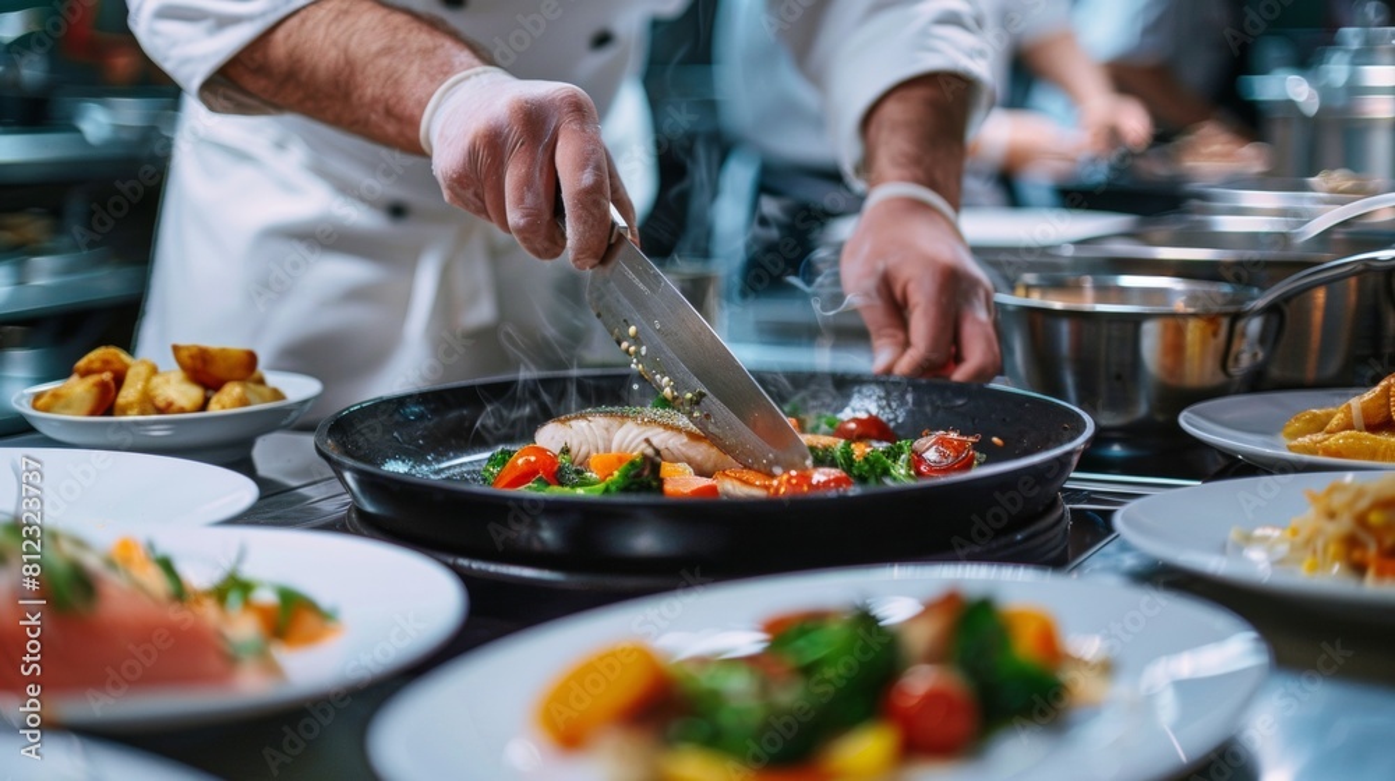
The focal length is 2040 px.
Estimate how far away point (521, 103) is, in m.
0.97
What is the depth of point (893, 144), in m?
1.29
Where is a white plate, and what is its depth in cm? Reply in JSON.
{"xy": [177, 427], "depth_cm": 99.8}
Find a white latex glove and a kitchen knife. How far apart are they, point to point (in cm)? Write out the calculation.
White latex glove: pixel (525, 162), depth ~ 96.7 cm
Kitchen knife: pixel (689, 359), depth ~ 96.4 cm
Difference across the image ~ 12.2 cm
Depth difference = 96.7 - 96.4 = 0.3 cm
Straight-line distance = sqrt(difference across the image**2 + depth difference**2) = sqrt(12.2**2 + 0.3**2) = 12.2 cm
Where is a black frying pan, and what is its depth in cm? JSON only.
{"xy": [684, 533], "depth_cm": 78.0}
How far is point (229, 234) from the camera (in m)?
1.36
